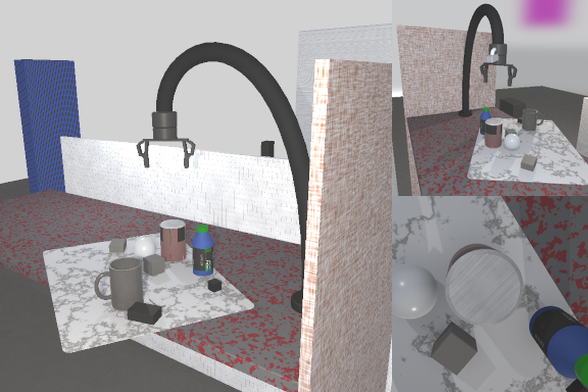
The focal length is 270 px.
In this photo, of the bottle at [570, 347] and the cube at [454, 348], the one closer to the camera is the bottle.
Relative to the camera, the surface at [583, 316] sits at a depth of 394 mm.
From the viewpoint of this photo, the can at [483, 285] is 254 mm away.
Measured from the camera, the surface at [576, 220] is 362 mm away.
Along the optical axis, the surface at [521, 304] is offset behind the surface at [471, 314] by 120 mm.
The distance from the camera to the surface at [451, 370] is 343 mm.
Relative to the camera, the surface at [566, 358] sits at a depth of 284 mm.
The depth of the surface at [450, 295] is 252 mm.
